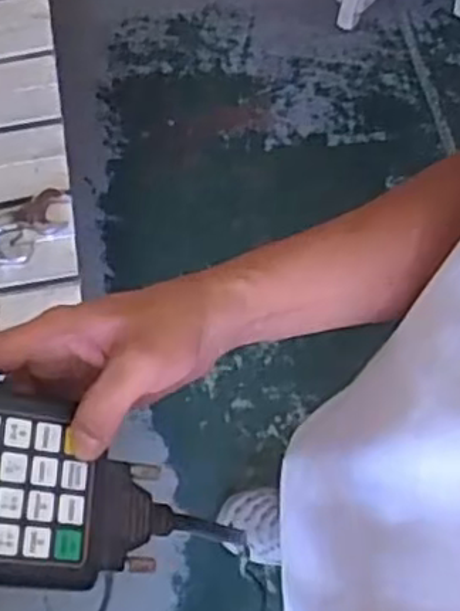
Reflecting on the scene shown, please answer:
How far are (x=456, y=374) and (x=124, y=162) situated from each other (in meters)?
1.459

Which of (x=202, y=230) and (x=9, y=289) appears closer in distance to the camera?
(x=9, y=289)

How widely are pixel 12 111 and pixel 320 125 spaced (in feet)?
3.251

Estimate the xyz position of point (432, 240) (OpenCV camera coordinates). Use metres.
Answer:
(0.110, -0.037, 0.485)

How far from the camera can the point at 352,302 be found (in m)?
0.497

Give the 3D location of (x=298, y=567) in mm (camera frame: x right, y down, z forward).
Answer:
(39, 154, 534)

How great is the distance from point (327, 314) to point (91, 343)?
0.475 ft

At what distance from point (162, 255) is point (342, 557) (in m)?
1.317

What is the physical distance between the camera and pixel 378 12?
1.921 m

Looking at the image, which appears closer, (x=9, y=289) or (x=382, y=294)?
(x=382, y=294)

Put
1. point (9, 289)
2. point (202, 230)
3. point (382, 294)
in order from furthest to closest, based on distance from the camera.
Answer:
point (202, 230) → point (9, 289) → point (382, 294)

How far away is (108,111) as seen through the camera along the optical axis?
71.90 inches

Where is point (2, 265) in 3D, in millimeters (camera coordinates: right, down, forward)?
(-237, -41, 874)

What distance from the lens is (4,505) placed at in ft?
1.305

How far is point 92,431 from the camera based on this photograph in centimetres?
41.2

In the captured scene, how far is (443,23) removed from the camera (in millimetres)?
1927

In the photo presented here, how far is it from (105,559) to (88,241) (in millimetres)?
1329

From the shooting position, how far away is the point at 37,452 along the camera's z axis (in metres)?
0.411

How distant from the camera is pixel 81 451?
42.5cm

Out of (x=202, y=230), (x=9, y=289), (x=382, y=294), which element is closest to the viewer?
(x=382, y=294)

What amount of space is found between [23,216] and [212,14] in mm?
1229

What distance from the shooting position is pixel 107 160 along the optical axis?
1769mm

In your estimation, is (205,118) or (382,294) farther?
(205,118)
